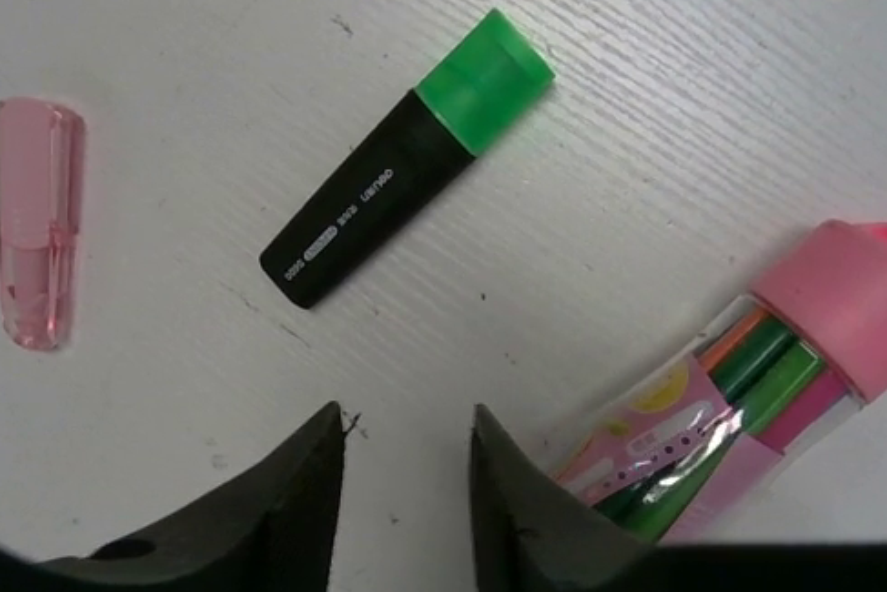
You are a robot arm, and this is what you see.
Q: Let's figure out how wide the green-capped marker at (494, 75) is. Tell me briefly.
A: Approximately 2.6 cm.
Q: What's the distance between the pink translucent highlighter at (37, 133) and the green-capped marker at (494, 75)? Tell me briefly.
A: ~15.1 cm
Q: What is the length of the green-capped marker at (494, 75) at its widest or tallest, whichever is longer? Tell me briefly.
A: Around 10.3 cm long.
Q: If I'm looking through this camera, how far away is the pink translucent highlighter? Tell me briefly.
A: About 23.1 cm.
